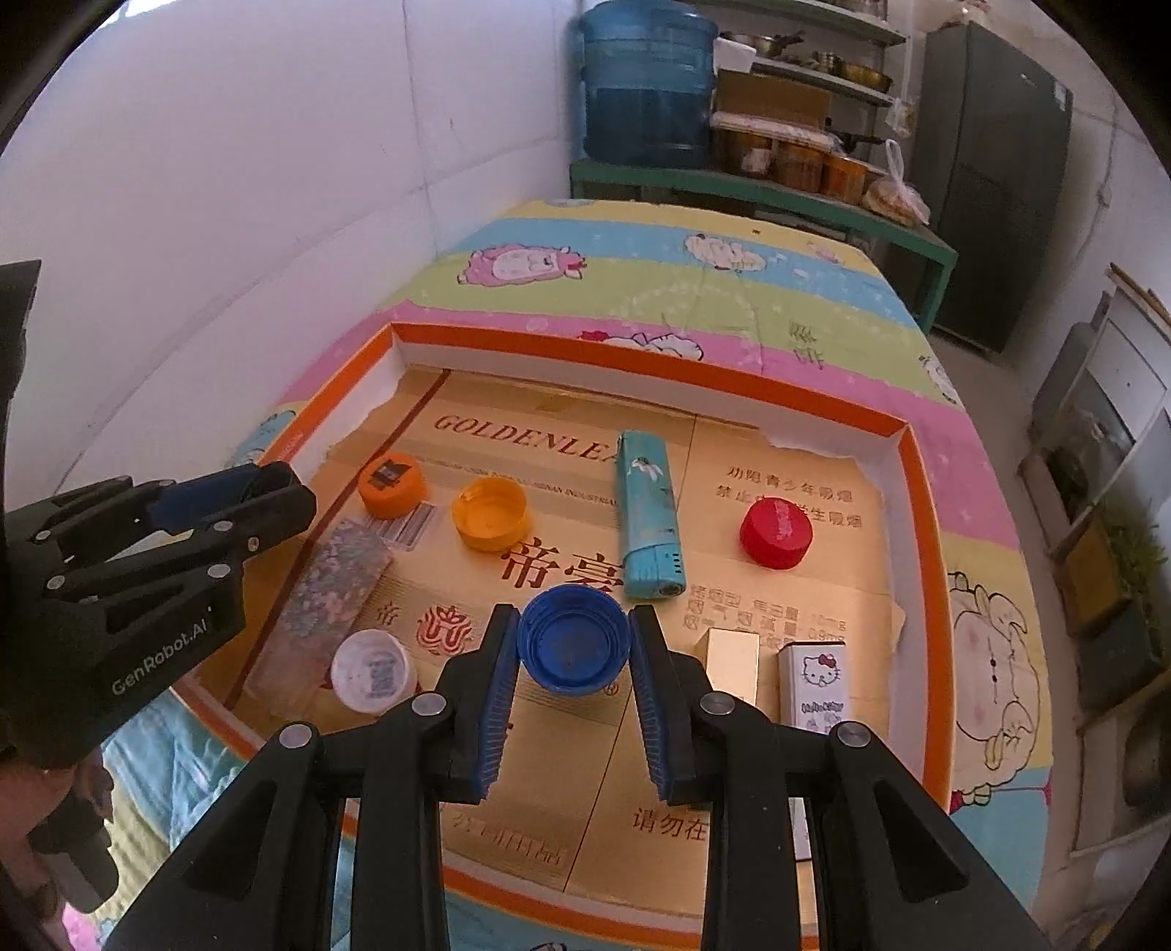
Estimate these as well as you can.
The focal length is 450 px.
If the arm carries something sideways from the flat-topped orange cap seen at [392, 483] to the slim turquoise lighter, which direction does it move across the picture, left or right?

Right

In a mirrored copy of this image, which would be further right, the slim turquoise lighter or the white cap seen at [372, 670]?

The white cap

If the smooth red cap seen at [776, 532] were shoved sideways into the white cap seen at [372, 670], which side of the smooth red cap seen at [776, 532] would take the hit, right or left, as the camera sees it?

Left

